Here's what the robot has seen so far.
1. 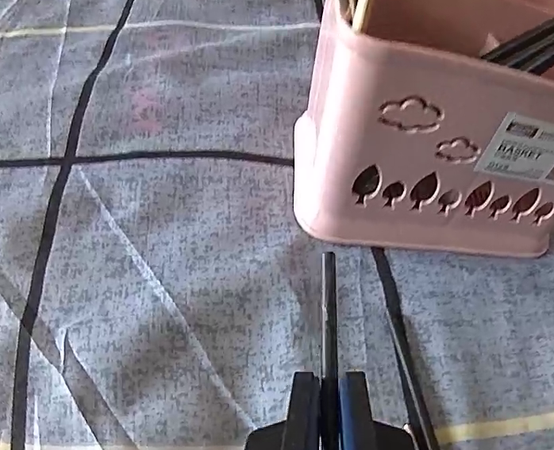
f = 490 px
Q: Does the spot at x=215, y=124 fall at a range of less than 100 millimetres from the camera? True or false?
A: False.
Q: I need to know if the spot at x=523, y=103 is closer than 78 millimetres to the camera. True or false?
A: False.
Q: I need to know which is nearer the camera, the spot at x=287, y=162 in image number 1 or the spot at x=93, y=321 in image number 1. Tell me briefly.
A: The spot at x=93, y=321 in image number 1, I think.
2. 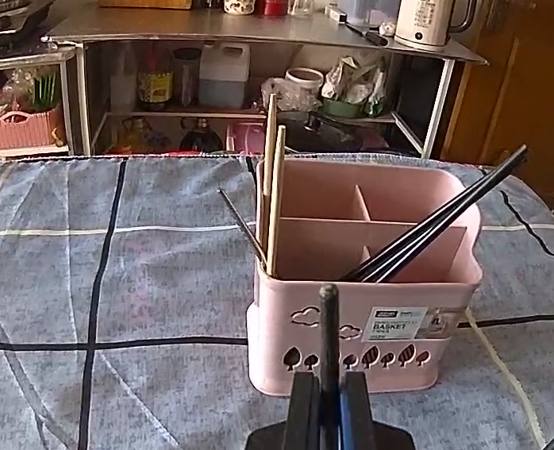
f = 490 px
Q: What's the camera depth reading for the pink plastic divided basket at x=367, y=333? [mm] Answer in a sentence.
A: The pink plastic divided basket at x=367, y=333 sits about 315 millimetres away.
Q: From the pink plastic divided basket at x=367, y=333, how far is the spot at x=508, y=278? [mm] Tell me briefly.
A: Estimated: 238 millimetres.
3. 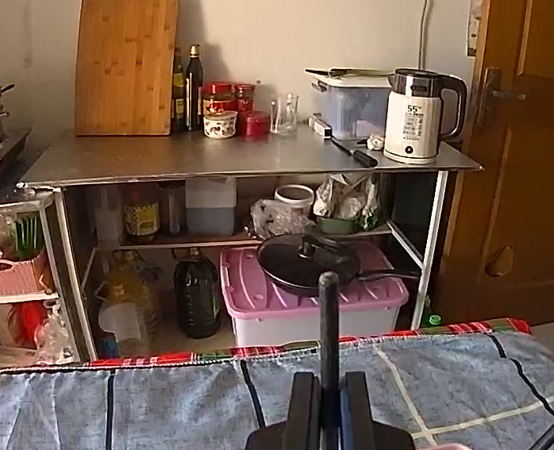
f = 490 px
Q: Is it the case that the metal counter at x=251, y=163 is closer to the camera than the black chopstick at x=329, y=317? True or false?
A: False.
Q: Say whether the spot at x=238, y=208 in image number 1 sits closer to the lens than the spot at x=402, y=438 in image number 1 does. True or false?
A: False.
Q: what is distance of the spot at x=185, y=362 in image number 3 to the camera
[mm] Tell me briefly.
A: 563 millimetres, roughly.
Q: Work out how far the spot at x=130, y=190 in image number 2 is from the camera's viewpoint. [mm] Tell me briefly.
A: 547 millimetres or so.
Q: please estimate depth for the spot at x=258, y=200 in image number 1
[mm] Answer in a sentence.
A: Its depth is about 249 millimetres.
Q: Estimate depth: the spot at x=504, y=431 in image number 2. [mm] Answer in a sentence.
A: It's roughly 315 millimetres from the lens.
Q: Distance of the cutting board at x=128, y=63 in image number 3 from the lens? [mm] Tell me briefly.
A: 1377 millimetres, roughly.
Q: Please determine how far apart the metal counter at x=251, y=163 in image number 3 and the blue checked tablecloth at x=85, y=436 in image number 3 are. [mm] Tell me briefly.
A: Close to 873 millimetres.
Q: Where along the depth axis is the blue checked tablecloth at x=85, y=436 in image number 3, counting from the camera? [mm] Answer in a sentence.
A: The camera is 452 millimetres from the blue checked tablecloth at x=85, y=436 in image number 3.
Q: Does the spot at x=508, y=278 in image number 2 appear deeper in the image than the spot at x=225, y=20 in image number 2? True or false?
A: False.
